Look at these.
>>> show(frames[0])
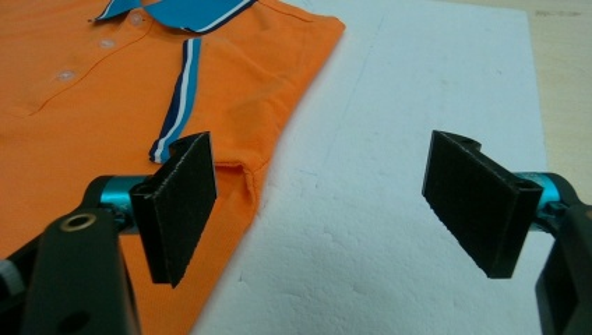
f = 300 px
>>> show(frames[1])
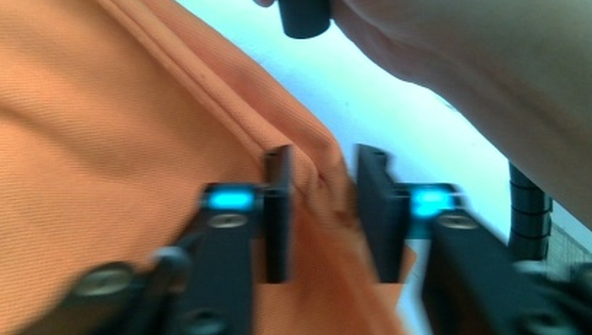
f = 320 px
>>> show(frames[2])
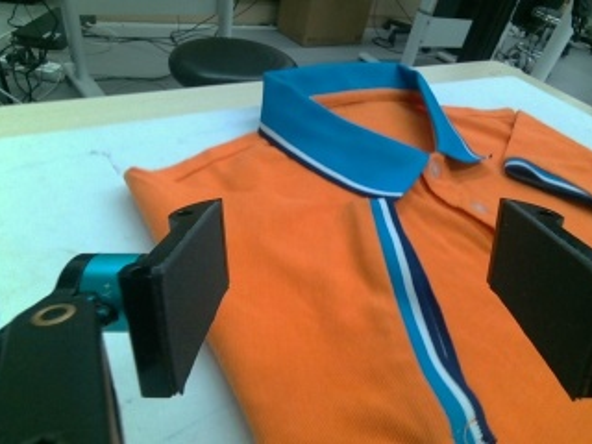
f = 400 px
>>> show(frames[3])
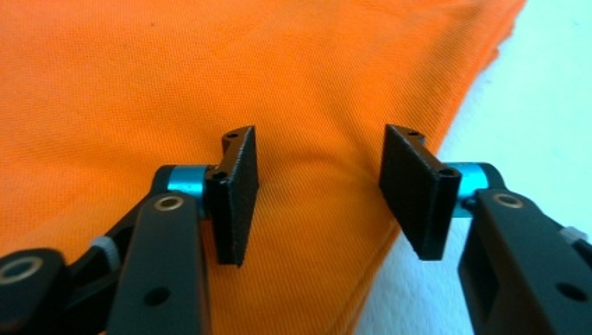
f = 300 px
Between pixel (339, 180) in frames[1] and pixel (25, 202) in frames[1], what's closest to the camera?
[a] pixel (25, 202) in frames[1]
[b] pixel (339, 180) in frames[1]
a
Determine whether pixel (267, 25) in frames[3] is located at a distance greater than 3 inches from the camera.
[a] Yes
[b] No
a
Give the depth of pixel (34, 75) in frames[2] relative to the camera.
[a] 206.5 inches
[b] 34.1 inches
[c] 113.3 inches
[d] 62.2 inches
d
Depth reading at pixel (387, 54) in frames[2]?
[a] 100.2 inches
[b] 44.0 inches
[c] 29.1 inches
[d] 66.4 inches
a
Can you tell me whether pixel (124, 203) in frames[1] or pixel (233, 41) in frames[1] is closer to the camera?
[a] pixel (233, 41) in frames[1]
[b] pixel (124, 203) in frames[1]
b
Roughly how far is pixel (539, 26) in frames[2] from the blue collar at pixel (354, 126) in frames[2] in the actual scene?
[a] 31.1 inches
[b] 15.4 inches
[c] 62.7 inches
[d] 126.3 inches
d
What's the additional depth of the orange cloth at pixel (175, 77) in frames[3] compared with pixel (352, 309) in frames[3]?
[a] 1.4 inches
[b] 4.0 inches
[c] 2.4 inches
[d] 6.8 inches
a
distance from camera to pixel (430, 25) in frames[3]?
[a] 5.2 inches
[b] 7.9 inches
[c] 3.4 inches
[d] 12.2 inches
a
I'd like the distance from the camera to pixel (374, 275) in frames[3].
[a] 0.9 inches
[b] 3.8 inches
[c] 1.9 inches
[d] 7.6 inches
b
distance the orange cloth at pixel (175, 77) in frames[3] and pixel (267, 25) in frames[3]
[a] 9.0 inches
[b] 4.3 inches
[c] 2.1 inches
c
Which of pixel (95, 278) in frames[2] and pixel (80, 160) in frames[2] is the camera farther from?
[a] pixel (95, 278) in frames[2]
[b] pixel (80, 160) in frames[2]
b
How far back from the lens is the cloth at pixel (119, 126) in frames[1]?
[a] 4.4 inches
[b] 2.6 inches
a
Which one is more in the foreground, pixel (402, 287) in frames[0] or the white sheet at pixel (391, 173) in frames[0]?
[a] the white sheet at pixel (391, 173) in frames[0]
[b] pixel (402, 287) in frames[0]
b
